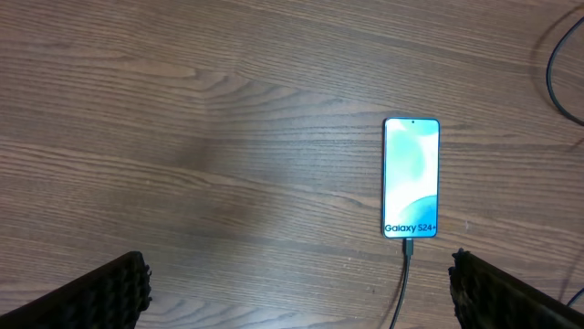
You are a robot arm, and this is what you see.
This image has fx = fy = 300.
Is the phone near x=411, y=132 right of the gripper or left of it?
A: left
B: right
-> B
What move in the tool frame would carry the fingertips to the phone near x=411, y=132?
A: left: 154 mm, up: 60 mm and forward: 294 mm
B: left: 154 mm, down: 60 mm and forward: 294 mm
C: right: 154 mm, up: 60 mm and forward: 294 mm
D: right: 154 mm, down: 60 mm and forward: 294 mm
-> D
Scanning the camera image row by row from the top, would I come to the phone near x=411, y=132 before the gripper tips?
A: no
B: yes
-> B
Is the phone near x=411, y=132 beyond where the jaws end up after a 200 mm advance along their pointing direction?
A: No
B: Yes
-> B
